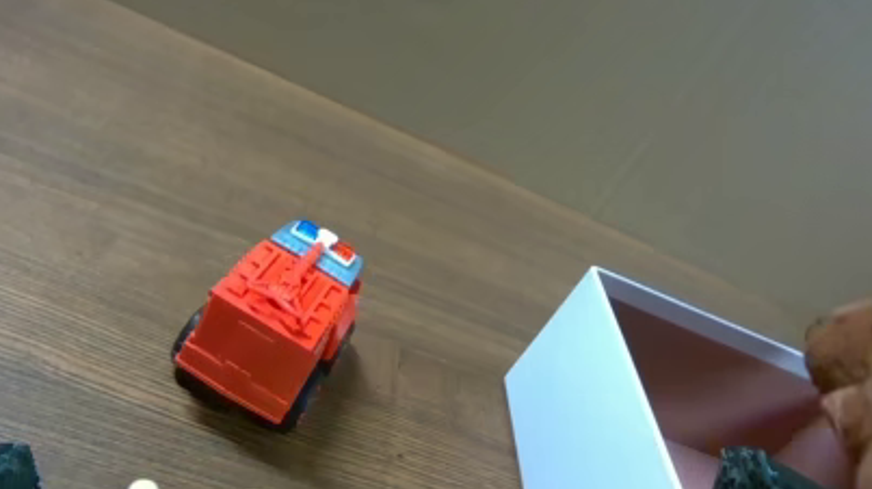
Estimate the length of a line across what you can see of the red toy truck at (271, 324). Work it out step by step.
Real size ≈ 8.5 cm
Edge pixels: (224, 398), (331, 233)
Size in the image = sqrt((331 - 224)^2 + (398 - 233)^2) = 197 px
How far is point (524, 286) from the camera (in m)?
0.508
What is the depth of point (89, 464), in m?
0.261
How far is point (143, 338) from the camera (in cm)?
32.0
